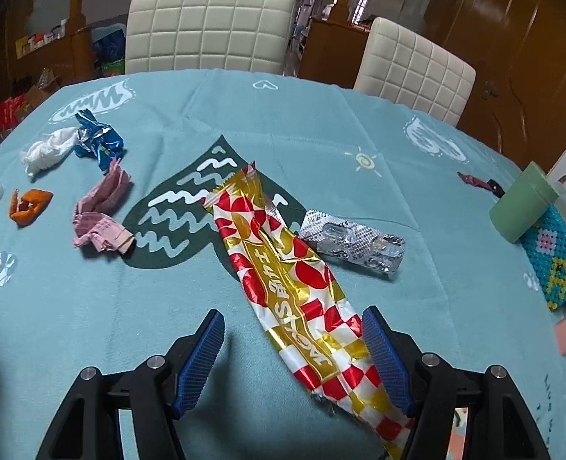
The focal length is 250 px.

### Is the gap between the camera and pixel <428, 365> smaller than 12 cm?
Yep

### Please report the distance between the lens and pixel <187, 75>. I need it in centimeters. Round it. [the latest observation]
37

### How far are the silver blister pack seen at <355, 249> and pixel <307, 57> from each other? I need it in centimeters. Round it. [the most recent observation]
188

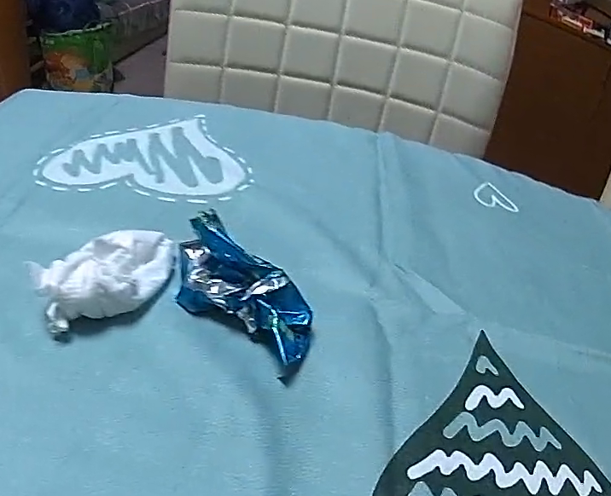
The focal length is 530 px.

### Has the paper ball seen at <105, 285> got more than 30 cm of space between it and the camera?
Nope

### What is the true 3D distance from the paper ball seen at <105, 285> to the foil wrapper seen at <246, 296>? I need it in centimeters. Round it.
7

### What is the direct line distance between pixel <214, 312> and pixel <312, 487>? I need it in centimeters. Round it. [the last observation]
11

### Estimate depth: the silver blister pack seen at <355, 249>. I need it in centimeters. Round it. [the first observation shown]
16

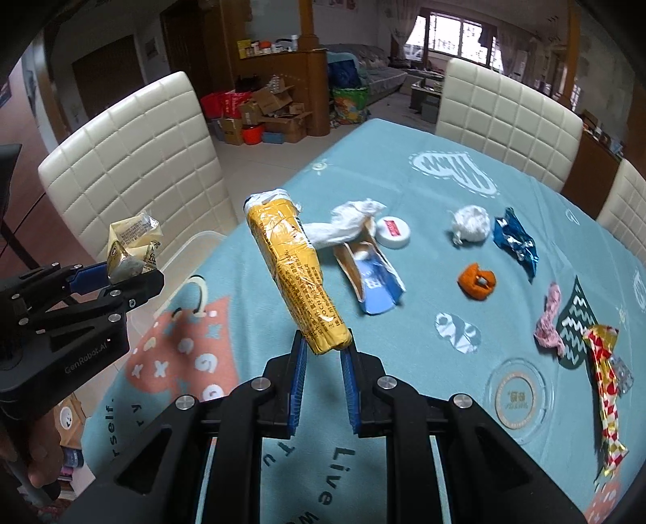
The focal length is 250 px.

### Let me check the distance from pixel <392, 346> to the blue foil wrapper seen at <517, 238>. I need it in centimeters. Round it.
22

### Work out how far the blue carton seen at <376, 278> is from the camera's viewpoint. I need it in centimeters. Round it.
24

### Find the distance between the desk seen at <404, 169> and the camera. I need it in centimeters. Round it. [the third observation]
35

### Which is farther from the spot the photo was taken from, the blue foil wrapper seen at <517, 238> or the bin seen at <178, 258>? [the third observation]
bin

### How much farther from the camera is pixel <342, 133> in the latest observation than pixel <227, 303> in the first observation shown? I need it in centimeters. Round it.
197

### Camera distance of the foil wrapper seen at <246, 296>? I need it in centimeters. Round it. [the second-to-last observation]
25

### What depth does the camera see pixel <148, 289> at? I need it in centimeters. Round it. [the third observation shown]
13

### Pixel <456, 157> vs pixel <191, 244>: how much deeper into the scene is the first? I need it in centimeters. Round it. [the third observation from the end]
21

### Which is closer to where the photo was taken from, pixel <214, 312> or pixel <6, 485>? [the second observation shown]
pixel <6, 485>

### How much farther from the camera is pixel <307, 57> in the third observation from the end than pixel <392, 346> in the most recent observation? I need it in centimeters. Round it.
133

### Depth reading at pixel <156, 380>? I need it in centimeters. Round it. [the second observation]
22

